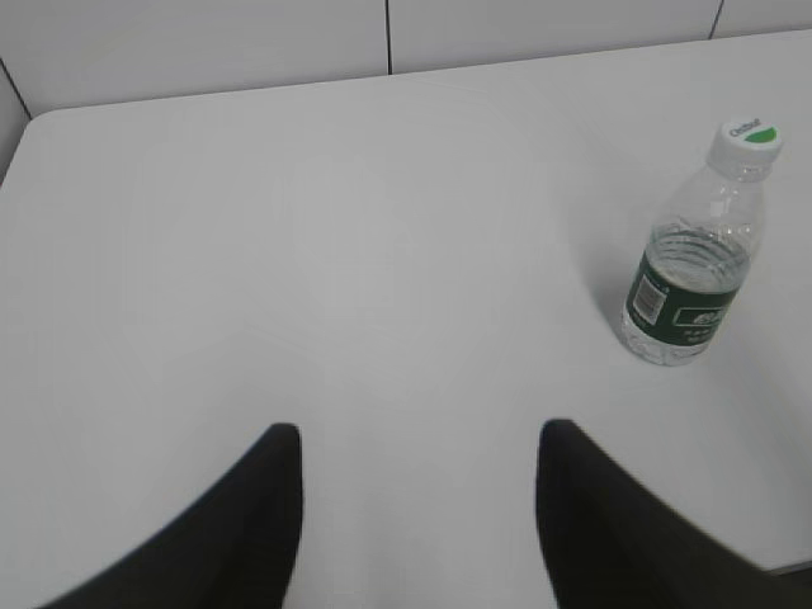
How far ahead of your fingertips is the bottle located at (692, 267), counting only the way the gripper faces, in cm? about 24.7 centimeters
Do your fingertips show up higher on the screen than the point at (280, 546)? yes
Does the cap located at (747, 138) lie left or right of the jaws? right
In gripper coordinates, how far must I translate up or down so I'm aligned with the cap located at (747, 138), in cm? up by 2.7 centimeters
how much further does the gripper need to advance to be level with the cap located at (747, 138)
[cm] about 24.5 centimeters
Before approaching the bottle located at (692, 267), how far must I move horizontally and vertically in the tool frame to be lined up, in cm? right by 16.2 centimeters / down by 4.6 centimeters
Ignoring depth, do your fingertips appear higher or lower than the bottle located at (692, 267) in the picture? lower
